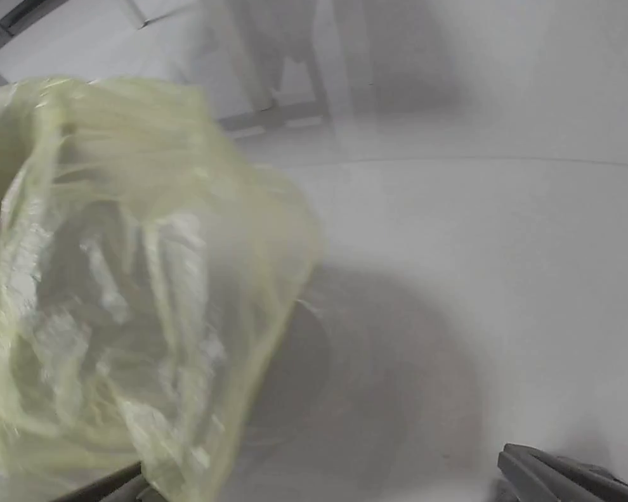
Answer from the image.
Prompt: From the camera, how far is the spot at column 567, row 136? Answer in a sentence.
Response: It's roughly 305 millimeters from the lens.

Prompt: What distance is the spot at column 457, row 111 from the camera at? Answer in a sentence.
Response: The depth is 347 millimeters.

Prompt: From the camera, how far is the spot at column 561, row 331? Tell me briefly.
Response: About 241 millimeters.

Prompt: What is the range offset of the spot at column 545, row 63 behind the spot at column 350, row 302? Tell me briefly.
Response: Roughly 52 millimeters.

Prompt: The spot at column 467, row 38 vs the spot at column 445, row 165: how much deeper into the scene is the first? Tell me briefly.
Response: Looks like 66 millimeters.

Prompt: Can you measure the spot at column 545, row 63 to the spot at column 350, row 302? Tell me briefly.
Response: About 410 millimeters, straight-line.

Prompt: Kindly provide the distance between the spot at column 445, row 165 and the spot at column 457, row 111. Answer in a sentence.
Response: The distance is about 80 millimeters.

